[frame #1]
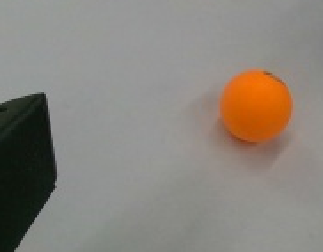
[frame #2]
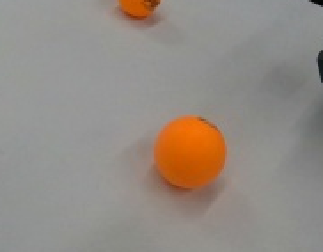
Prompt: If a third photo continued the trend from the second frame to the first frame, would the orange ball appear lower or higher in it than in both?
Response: higher

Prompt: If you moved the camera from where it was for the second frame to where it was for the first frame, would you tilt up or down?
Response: down

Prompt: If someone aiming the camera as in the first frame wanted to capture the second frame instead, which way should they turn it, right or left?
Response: right

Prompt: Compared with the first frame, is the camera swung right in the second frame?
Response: yes

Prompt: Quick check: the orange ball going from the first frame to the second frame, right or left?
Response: left

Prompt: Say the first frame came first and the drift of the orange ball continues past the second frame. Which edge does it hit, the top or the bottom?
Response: the bottom

